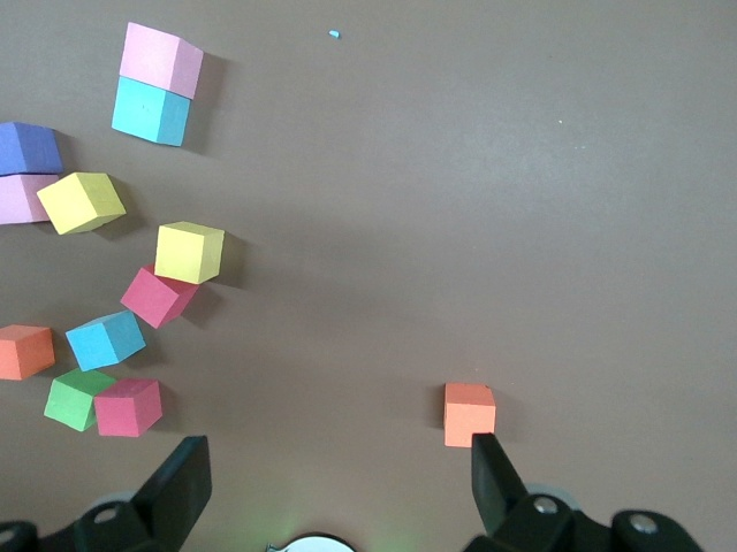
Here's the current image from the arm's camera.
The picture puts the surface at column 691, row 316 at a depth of 55.2 cm.
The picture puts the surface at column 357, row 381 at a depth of 62.2 cm.
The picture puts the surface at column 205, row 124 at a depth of 57.2 cm.
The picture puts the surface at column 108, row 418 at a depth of 61.0 cm.
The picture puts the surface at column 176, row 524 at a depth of 12.3 cm.
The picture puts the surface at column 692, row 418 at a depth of 57.8 cm.
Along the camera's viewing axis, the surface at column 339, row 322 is 60.8 cm out.
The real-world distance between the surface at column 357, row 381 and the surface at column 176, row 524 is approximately 50.6 cm.
